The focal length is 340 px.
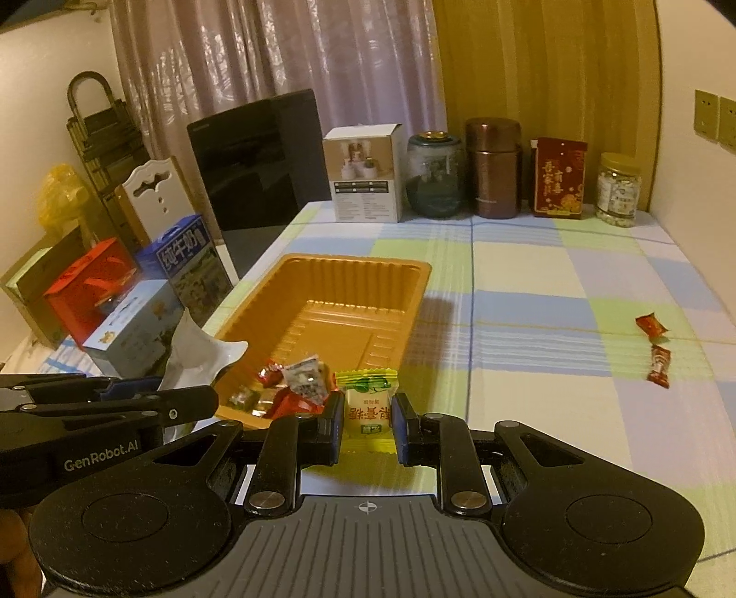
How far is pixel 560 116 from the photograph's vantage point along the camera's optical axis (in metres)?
0.54

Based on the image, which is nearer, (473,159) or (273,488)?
(273,488)

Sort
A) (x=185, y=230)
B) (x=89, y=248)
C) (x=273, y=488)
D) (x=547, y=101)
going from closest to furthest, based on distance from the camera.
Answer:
(x=273, y=488) → (x=547, y=101) → (x=185, y=230) → (x=89, y=248)

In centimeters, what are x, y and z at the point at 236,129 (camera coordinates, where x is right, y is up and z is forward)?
(-35.4, 51.4, 79.1)

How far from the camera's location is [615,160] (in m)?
0.50

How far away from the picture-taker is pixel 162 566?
0.114ft

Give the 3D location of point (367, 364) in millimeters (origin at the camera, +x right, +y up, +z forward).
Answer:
(2, -54, 398)

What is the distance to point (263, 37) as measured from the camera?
1.18 m

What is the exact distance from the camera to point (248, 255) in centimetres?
108.2

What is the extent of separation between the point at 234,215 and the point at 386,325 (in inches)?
30.45

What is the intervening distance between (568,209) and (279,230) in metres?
0.78

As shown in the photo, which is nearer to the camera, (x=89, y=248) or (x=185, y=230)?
(x=185, y=230)

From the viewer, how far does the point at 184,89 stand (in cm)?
139.9

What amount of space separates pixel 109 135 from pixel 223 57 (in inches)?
36.04

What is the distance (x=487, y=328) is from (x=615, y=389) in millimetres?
180

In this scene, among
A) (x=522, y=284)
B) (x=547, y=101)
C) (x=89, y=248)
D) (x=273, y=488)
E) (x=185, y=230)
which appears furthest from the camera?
(x=89, y=248)

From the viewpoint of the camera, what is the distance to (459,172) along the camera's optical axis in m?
0.61

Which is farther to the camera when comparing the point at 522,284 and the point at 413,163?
the point at 413,163

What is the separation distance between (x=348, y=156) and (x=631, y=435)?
0.62 meters

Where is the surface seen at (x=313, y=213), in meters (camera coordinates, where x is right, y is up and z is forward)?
(-0.123, 0.242, 0.765)

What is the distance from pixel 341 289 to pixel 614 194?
576 mm

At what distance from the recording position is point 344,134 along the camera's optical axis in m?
0.59

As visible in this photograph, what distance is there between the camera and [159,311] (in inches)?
30.69
